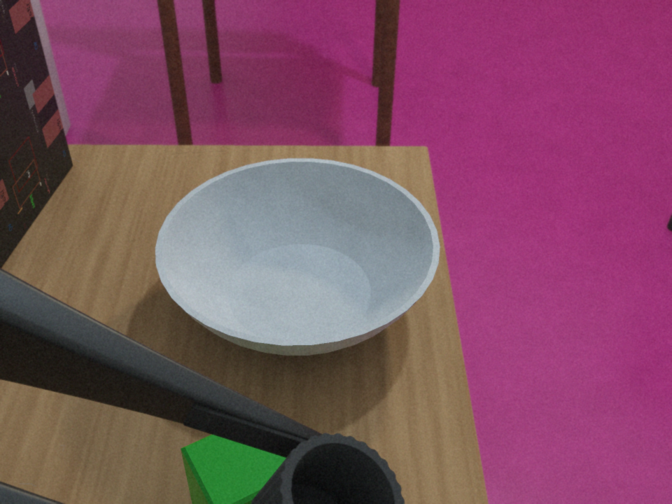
> what depth is the bowl at column 297, row 255 at
Give it in meters.
0.407 meters
> I'd like the distance from the camera to the surface at column 267, row 430. Give it in meters.
0.190 meters
> Compute the depth of the surface at column 533, row 187 in camera coordinates. Give it in meters.
1.538 meters
> Is the surface at column 341, row 180 at a shallower depth than the surface at column 351, row 12? (yes/no)
yes
> Find the distance between the surface at column 207, row 271 and the camera. Give it in meters.
0.385 meters
